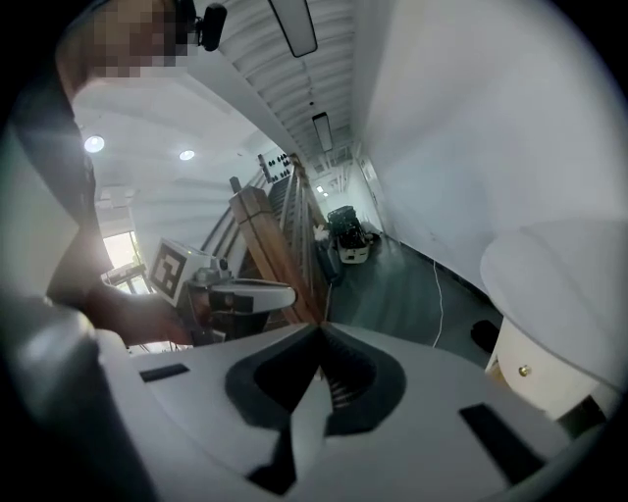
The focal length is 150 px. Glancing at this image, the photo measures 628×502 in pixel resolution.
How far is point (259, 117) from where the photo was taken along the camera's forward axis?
4.228ft

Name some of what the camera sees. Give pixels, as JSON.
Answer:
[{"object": "brass knob", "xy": [522, 370]}]

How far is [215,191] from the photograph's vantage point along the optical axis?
90.79 inches

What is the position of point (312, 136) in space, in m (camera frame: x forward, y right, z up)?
(2.451, -0.139, 2.177)

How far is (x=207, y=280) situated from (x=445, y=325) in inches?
54.01

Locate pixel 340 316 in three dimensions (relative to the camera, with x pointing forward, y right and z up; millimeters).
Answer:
(1559, 226, -744)

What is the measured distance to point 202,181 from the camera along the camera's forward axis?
2.070m

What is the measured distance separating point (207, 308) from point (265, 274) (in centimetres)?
63.0

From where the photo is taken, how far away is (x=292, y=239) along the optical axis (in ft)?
4.012

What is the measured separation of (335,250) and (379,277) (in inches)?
33.08

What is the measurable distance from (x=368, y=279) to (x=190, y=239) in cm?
251.8

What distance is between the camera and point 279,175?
19.496 ft

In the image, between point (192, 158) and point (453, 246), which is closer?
point (453, 246)

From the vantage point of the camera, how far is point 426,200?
4.126 feet

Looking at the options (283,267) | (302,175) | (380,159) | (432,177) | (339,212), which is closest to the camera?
(283,267)

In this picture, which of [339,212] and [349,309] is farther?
[339,212]

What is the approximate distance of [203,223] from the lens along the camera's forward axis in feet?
6.192

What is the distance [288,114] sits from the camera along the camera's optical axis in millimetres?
1627
